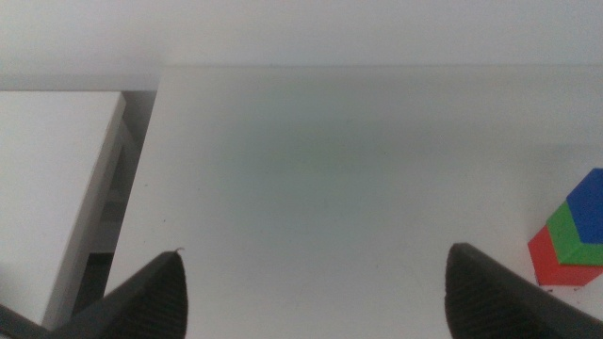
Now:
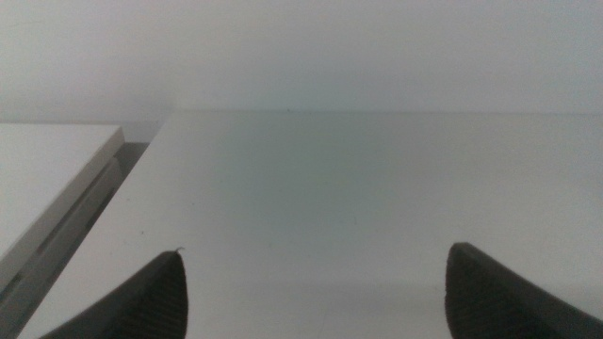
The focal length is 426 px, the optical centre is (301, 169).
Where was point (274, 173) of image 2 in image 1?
[262, 150]
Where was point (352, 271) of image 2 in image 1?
[322, 252]
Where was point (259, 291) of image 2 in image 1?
[256, 273]
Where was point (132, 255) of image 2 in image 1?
[161, 243]
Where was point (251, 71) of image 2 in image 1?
[233, 34]
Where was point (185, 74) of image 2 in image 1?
[171, 38]
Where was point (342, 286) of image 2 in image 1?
[314, 266]
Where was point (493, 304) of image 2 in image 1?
on the gripper
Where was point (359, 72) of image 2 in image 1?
[336, 33]
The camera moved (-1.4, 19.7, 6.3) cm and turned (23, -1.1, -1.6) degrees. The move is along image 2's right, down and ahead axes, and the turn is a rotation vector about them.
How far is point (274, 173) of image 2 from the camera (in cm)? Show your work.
In image 1: (262, 150)
Lens distortion: small
Without the rotation = (262, 150) rotated by (-23, 1.1, 1.6) degrees = (266, 327)
Disparity in y = 327 - 173 = 154 px
Pixels from centre = 327 - 169 = 158 px
Depth = (focal length × move down - pixels from centre × move ahead) / disparity = (426 × 19.7 - 158 × 6.3) / 154 = (8392.2 - 995.4) / 154 = 7396.8 / 154 = 48.0 cm
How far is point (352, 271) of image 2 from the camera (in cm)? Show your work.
In image 1: (322, 252)
Lens distortion: small
Without the rotation = (322, 252) rotated by (-23, 1.1, 1.6) degrees = (329, 458)
Disparity in y = 458 - 271 = 187 px
Pixels from centre = 458 - 169 = 289 px
Depth = (focal length × move down - pixels from centre × move ahead) / disparity = (426 × 19.7 - 289 × 6.3) / 187 = (8392.2 - 1820.7) / 187 = 6571.5 / 187 = 35.1 cm
